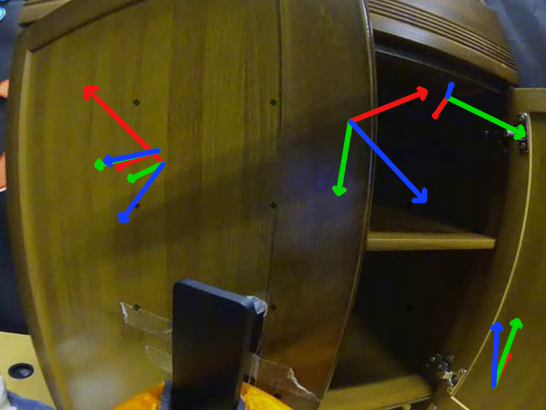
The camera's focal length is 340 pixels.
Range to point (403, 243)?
316 mm
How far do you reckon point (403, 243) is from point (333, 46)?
251 mm
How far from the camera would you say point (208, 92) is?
142 mm
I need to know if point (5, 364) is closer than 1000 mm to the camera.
yep
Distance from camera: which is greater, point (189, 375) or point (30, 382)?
point (30, 382)
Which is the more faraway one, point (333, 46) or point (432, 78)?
point (432, 78)
